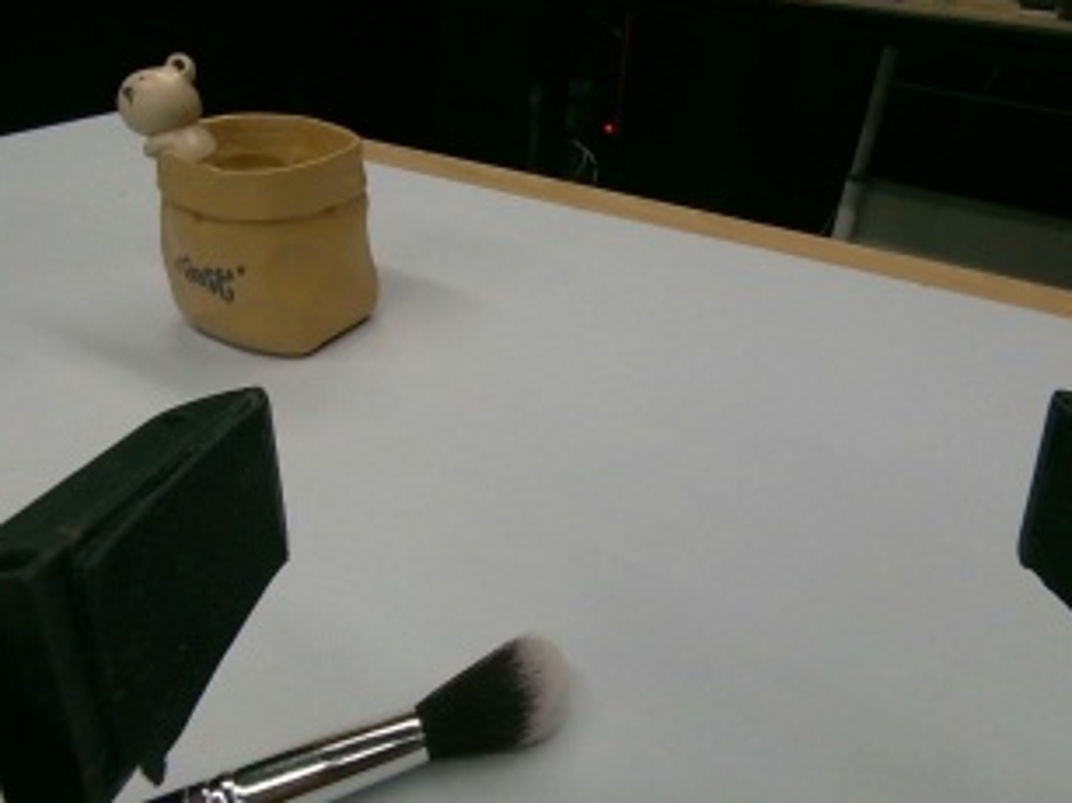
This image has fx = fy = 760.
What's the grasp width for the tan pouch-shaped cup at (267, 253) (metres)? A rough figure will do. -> 0.08m
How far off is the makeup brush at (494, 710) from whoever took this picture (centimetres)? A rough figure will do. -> 16cm
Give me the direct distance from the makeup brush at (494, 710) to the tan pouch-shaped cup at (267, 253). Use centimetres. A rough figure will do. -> 19cm
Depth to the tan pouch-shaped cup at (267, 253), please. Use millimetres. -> 276mm
